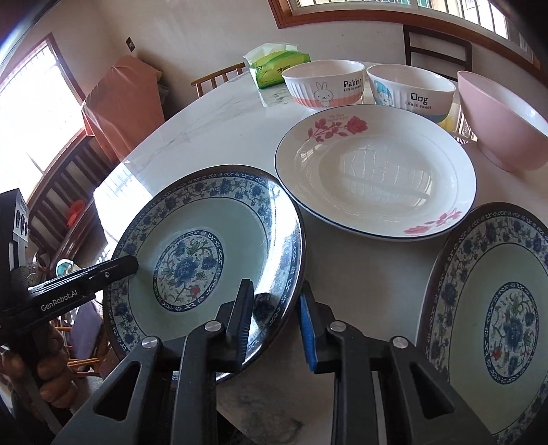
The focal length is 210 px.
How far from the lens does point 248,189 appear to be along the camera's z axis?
0.570ft

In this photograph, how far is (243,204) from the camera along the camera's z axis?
0.571 feet

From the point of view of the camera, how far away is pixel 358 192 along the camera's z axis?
0.156 metres

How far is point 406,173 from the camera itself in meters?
0.153

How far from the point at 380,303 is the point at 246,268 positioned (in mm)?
93

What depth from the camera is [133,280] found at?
16.6 cm

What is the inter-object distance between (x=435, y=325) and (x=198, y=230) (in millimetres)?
189

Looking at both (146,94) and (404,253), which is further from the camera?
(146,94)

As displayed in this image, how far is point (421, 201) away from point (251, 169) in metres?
0.143

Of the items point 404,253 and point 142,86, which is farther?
point 142,86

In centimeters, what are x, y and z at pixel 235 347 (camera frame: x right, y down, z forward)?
(-1.4, 4.3, 7.0)

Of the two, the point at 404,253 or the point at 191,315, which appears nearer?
the point at 404,253

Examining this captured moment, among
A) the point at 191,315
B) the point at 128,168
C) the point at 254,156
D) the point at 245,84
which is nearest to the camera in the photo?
the point at 191,315

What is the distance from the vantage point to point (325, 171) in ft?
0.589

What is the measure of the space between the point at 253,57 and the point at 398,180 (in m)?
0.433

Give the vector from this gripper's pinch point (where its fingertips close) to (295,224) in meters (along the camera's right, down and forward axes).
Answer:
(0.013, -0.041, 0.002)

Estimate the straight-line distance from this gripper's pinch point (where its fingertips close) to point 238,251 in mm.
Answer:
45

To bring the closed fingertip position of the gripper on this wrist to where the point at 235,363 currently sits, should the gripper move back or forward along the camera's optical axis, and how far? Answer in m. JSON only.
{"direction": "back", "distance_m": 0.065}

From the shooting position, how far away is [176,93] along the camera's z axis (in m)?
1.666

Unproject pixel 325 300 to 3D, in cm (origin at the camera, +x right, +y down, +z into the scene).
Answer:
(3.2, 4.1, 11.9)

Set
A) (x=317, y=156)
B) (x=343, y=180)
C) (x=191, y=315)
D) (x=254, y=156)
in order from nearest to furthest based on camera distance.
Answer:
(x=191, y=315)
(x=343, y=180)
(x=317, y=156)
(x=254, y=156)

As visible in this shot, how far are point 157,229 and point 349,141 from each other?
0.706ft

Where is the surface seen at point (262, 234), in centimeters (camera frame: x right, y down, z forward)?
(-0.8, 0.2, 15.5)

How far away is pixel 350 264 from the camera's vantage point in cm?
12.8

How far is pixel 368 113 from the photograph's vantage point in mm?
185

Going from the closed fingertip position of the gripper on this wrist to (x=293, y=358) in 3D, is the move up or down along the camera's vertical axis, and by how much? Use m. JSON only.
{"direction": "down", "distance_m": 0.036}

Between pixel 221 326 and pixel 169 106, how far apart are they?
262.2 cm
